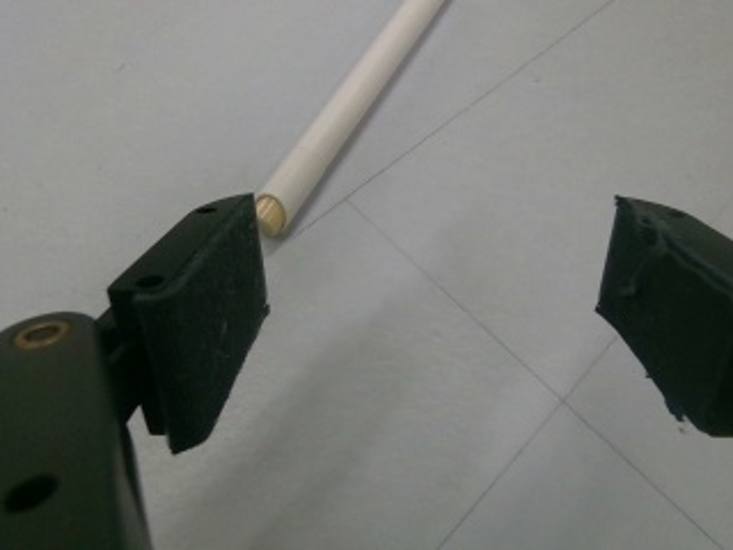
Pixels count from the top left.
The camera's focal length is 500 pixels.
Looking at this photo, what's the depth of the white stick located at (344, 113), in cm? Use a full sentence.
The white stick located at (344, 113) is at a depth of 17.2 centimeters.

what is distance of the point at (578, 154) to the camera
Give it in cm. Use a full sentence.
Looking through the camera, the point at (578, 154) is about 17.5 centimeters away.

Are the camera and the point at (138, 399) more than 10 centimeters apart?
no

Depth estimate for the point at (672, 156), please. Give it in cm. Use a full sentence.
Seen from the camera, the point at (672, 156) lies at a depth of 17.6 centimeters.

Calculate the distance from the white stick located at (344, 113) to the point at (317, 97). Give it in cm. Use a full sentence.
The estimated distance from the point at (317, 97) to the white stick located at (344, 113) is 2.0 centimeters.

